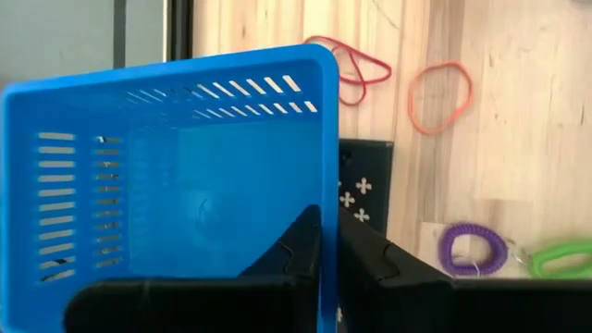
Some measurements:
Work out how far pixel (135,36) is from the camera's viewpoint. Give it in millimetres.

~1407 mm

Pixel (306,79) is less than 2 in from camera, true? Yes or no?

No

